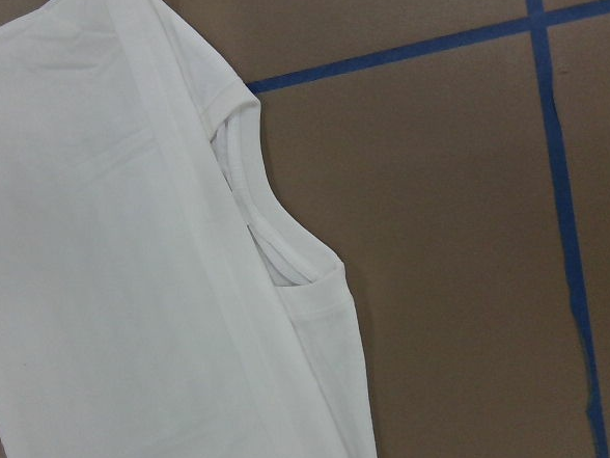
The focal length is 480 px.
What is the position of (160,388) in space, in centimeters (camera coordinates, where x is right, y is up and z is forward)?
(-11.7, -12.9, 38.9)

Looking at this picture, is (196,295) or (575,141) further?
(196,295)

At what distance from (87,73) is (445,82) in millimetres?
304

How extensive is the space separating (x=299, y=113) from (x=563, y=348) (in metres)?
0.245

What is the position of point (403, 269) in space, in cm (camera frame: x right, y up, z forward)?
(7.0, -2.9, 34.0)

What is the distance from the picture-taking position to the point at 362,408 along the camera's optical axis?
342 mm

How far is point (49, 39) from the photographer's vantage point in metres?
0.436

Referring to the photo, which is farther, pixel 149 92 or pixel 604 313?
pixel 149 92

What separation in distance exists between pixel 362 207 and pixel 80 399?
0.290 m

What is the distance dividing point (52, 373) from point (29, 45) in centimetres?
29.8

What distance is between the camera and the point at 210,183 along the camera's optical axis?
14.97 inches

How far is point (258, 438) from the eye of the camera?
0.363 meters

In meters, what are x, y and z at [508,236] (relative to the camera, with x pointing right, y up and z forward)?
(0.136, -0.005, 0.320)

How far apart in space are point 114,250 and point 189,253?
72 millimetres

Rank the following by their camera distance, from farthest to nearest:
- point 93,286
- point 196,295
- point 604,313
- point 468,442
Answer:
point 93,286 → point 196,295 → point 468,442 → point 604,313

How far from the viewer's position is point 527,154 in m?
0.318

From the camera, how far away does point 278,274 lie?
1.192ft

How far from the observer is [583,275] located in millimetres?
306

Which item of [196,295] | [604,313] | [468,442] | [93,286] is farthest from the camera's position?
[93,286]

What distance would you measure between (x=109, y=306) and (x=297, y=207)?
0.184 metres

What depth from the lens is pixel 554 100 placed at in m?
0.315

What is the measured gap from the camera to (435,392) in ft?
1.081

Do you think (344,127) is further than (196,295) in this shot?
No
